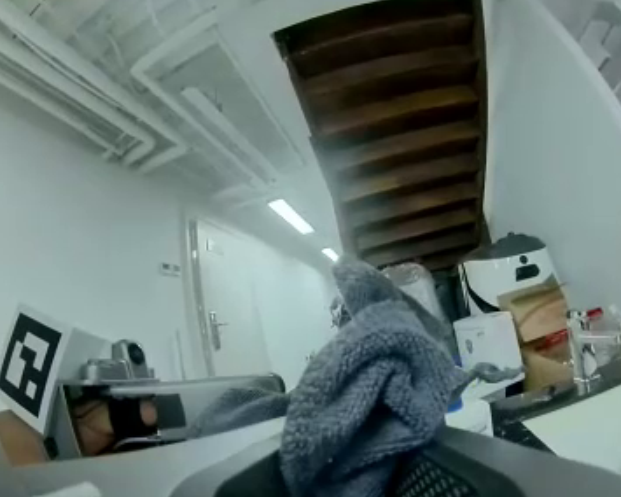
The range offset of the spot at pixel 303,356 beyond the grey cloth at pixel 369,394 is 11.4 feet.
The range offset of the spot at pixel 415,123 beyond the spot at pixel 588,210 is 2.9 feet.
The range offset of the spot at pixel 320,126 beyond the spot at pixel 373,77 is 0.9 feet.
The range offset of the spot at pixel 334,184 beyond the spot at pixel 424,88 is 1.7 feet.
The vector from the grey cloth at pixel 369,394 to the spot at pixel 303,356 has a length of 12.4 feet.
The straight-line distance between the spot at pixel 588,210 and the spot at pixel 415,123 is 4.2 feet.
